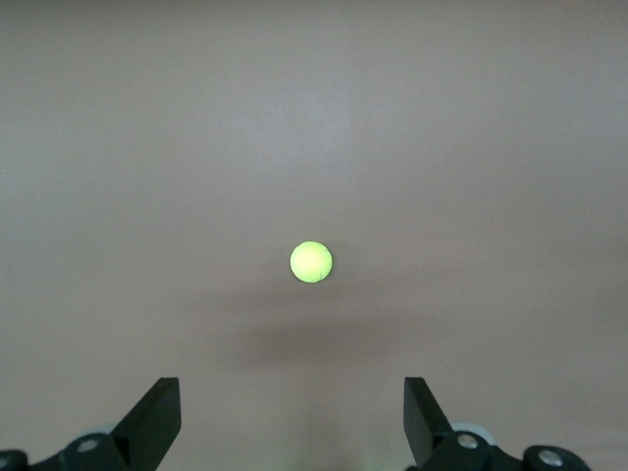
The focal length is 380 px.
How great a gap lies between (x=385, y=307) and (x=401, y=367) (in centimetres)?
11.3

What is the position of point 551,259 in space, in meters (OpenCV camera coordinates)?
(0.398, 0.033, 0.639)

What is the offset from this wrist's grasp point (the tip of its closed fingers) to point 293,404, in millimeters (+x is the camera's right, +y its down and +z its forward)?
(-31, 232, 511)

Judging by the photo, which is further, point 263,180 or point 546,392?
point 546,392

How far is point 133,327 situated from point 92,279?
10.7 centimetres

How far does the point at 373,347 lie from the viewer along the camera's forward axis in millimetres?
660

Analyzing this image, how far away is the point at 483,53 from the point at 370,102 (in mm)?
193

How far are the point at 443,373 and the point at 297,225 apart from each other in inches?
14.34

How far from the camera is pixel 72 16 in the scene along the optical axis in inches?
23.18

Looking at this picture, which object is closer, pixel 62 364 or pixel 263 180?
pixel 263 180

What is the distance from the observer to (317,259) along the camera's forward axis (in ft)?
1.932

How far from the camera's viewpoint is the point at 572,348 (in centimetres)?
66.0

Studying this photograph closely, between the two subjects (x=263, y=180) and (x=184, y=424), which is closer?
(x=263, y=180)

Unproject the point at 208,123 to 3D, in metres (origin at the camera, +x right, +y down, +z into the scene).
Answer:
(-0.175, -0.188, 0.611)

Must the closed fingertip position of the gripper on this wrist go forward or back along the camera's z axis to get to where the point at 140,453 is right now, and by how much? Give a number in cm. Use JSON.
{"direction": "back", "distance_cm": 4.7}

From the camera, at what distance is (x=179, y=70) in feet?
1.967

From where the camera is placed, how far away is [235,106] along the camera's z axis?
1.992 ft

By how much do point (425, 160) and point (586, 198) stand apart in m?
0.277

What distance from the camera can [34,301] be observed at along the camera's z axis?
0.650 meters

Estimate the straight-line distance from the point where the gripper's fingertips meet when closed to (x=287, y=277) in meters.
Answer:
0.482

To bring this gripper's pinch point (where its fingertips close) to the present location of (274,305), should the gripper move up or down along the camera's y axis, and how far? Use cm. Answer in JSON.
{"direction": "down", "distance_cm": 5.0}

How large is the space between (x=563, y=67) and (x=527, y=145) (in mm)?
131

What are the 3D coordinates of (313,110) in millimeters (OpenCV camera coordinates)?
(-6, -207, 608)

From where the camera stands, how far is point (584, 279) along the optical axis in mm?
643

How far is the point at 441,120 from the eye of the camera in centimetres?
60.9
